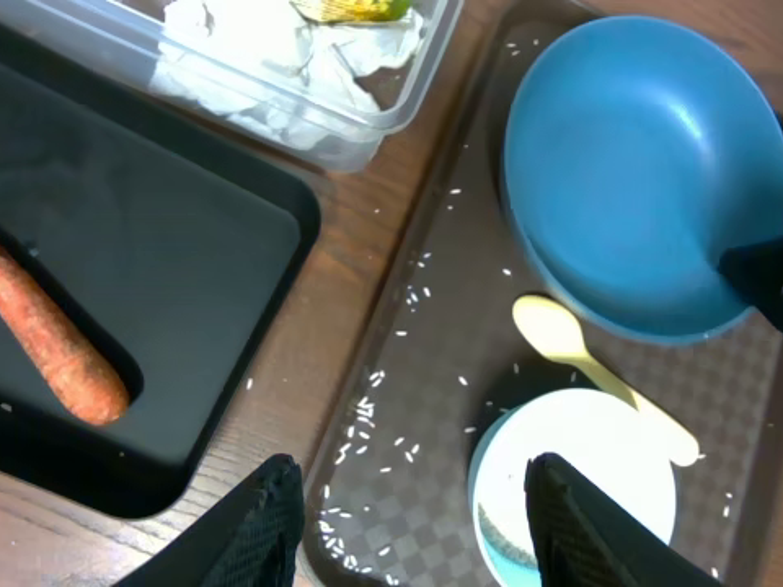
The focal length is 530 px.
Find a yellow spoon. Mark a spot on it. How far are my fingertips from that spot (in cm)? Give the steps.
Where the fingertips would meet: pixel (404, 482), depth ~ 9.5 cm
Yellow spoon: pixel (548, 325), depth ~ 33.5 cm
Ahead = object depth - fingertip depth = 33.5 - 9.5 = 24.0 cm
Right of the fingertips ~ 8.8 cm
Down from the fingertips ~ -1.4 cm
Straight-line distance = sqrt(ahead**2 + right**2 + down**2) = sqrt(24.0**2 + 8.8**2 + (-1.4)**2) = 25.6 cm
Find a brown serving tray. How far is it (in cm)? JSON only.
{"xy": [723, 382], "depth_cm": 36.7}
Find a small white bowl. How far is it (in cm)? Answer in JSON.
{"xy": [575, 423], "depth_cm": 31.2}
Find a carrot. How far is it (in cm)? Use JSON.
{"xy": [82, 377], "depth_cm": 25.8}
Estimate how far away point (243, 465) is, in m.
0.30
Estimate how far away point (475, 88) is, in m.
0.35
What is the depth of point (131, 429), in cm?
28.2
